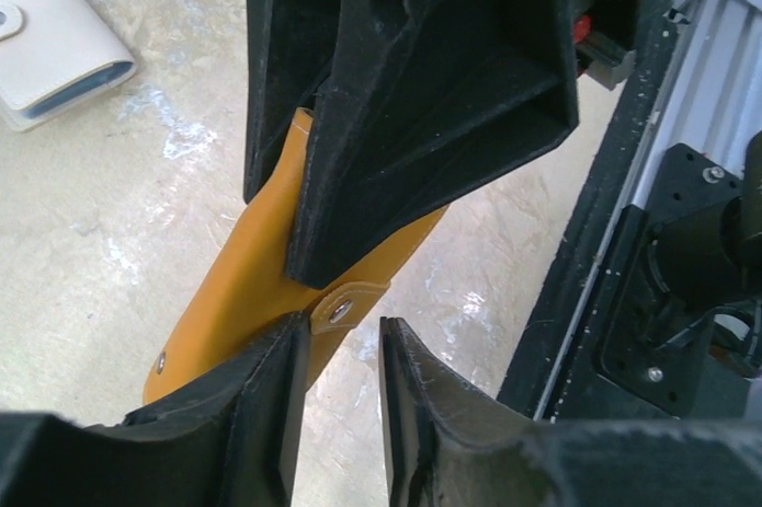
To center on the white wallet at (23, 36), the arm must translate left.
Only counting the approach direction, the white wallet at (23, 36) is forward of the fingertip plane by 0.183 m.
